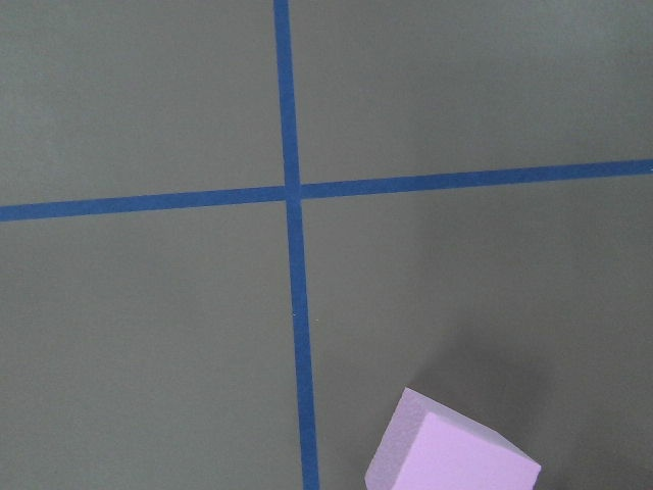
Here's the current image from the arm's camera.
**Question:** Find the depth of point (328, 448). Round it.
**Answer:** I'd say 29cm.

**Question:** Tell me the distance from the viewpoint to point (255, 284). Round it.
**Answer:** Looks like 30cm.

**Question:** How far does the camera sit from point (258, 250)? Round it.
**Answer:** Depth: 30cm.

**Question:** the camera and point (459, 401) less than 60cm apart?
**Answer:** yep

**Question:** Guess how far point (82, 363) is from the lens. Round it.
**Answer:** 30cm.

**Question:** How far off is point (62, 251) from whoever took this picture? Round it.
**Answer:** It's 30cm away.

